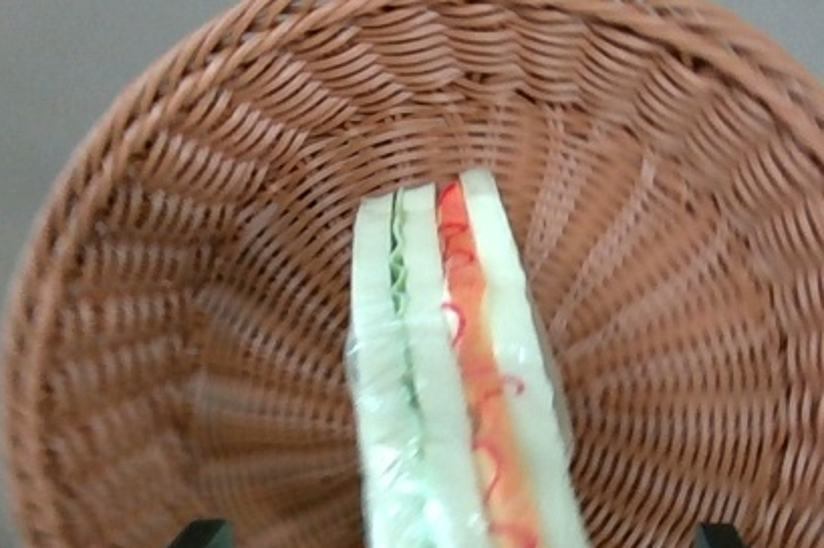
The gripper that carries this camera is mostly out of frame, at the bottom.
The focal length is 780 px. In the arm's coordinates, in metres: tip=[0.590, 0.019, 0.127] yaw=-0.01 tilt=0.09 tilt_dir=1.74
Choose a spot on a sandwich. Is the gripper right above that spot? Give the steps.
Sandwich: at (464, 436)
Spot straight below the gripper: (474, 512)
Gap right in the image ≈ -0.003 m
Gap up in the image ≈ 0.014 m
Image right, in the arm's axes = (cos(yaw), sin(yaw)) = (cos(-0.01), sin(-0.01)) = (1.000, -0.010)
Image up, in the arm's axes = (-sin(yaw), cos(yaw)) = (0.010, 1.000)
Move = gap right × image right + gap up × image up = -0.003 × (1.000, -0.010) + 0.014 × (0.010, 1.000) = (-0.003, 0.014) m
New position = tip + move = (0.590, 0.019) + (-0.003, 0.014) = (0.587, 0.033) m
Distance to move = √((-0.003)² + 0.014²) = 0.014 m
Lined up (within 0.02 m)? 0.014 < 0.02, so yes
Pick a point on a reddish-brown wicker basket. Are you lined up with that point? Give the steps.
Reddish-brown wicker basket: at (746, 295)
Spot straight below the gripper: (474, 512)
Gap right in the image ≈ 0.089 m
Gap up in the image ≈ 0.039 m
Image right, in the arm's axes = (cos(yaw), sin(yaw)) = (cos(-0.01), sin(-0.01)) = (1.000, -0.010)
Image up, in the arm's axes = (-sin(yaw), cos(yaw)) = (0.010, 1.000)
Move = gap right × image right + gap up × image up = 0.089 × (1.000, -0.010) + 0.039 × (0.010, 1.000) = (0.089, 0.038) m
New position = tip + move = (0.590, 0.019) + (0.089, 0.038) = (0.679, 0.057) m
Distance to move = √(0.089² + 0.038²) = 0.097 m
Lined up (within 0.02 m)? 0.097 ≥ 0.02, so no
